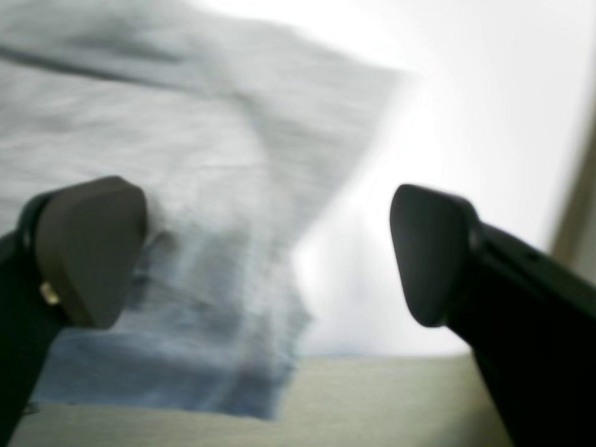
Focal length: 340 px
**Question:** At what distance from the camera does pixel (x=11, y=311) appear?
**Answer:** around 5.5 cm

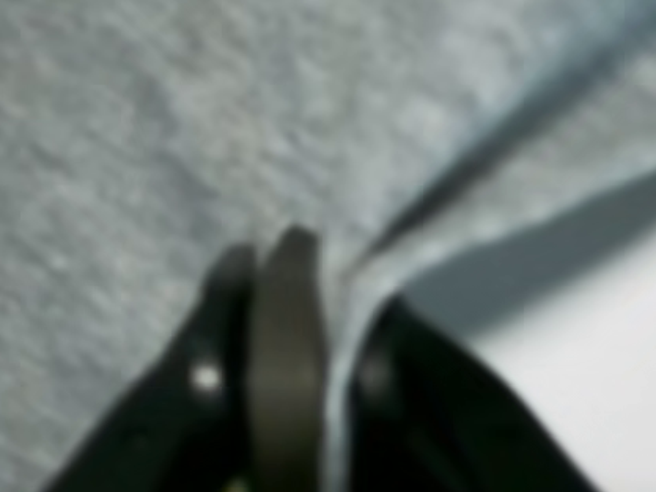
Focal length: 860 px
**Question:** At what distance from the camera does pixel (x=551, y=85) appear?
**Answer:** around 10.5 cm

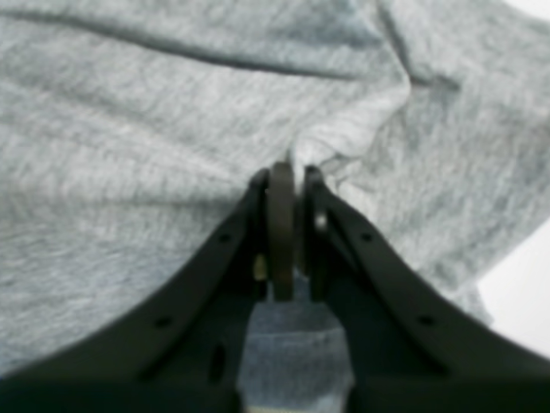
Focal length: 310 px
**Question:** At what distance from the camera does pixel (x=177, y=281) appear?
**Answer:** around 6.9 cm

